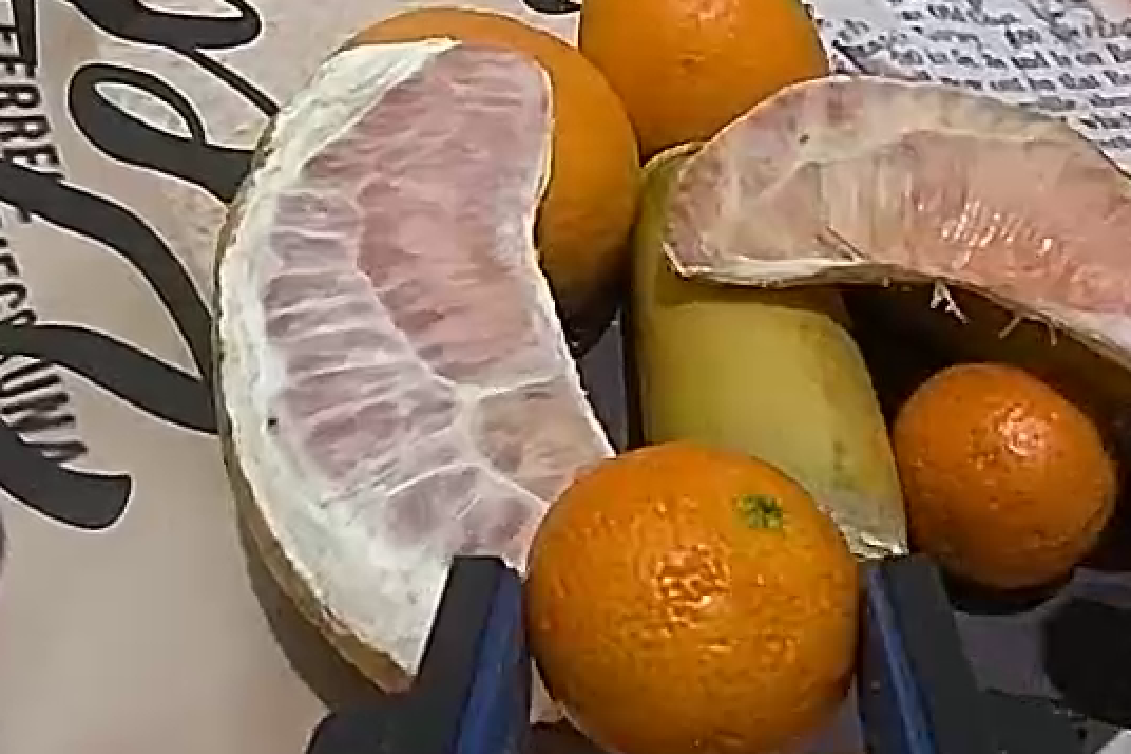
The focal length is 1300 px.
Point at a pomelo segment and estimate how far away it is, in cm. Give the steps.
Location: (399, 387)
Endpoints: (221, 392), (564, 335)
Size in the image = √((564 - 221)² + (392 - 335)²) = 348 px
True size ≈ 4.9 cm
Distance from the camera = focal length × true size / size in the image = 1300 × 4.9 / 348 = 18.3 cm
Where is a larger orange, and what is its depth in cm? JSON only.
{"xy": [693, 598], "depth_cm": 11.1}
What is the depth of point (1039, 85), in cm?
35.1
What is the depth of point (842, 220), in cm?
20.3
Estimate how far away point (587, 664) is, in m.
0.113
